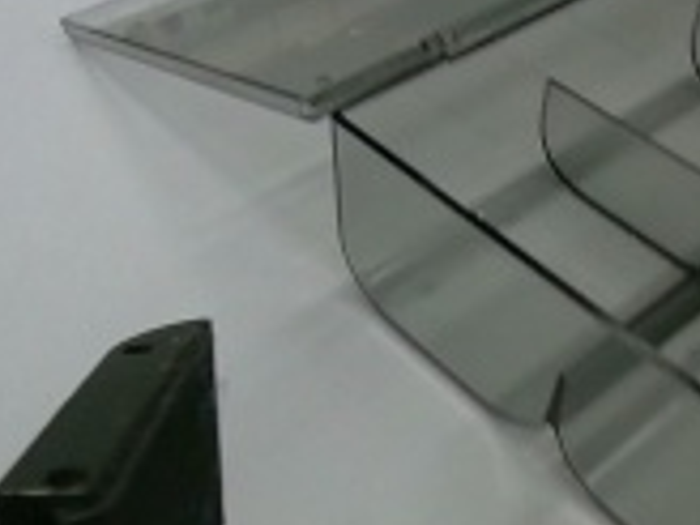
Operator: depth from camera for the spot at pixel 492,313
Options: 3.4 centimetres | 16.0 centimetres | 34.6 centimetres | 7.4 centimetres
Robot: 16.0 centimetres
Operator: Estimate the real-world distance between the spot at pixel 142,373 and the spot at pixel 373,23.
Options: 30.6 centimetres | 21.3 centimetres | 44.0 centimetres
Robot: 21.3 centimetres
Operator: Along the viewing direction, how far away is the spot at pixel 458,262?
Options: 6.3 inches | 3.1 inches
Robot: 6.3 inches
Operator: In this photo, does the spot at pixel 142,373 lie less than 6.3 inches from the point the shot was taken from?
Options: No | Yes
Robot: Yes
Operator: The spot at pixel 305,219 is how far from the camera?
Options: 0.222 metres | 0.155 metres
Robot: 0.222 metres
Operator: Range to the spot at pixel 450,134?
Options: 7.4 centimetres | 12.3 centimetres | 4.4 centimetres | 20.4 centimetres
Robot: 20.4 centimetres
